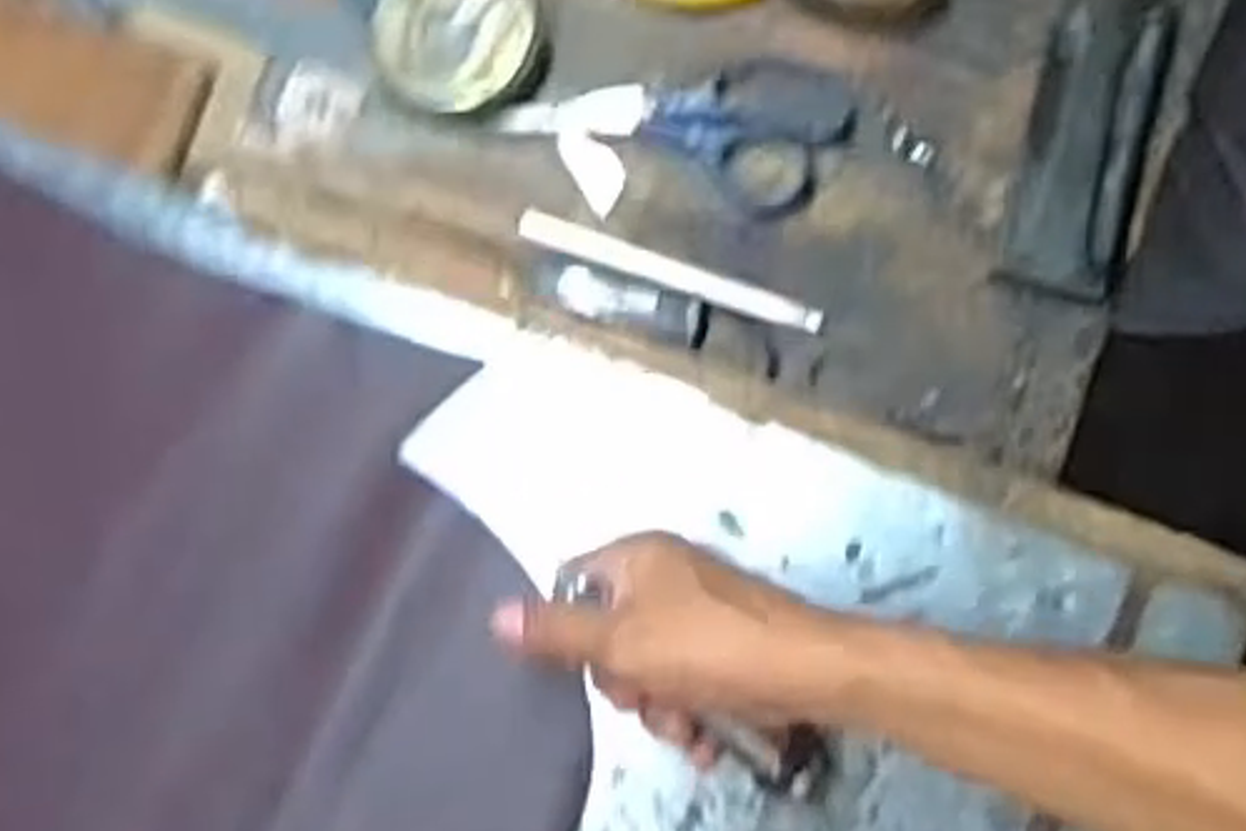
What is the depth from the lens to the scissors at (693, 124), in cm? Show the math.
Opposite edges: (506, 133), (840, 76)
True span parallel to the image plane ~ 15.6 cm
Span in pixels = sqrt((840 - 506)**2 + (133 - 76)**2) = 339 px
Focal length ~ 1500 px
Distance = focal length * true span / span in pixels = 1500 * 15.6 / 339 = 69.0 cm
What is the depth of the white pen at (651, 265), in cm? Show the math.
Opposite edges: (518, 221), (822, 325)
True span parallel to the image plane ~ 14.6 cm
Span in pixels = sqrt((822 - 518)**2 + (325 - 221)**2) = 321 px
Distance = focal length * true span / span in pixels = 1500 * 14.6 / 321 = 68.2 cm
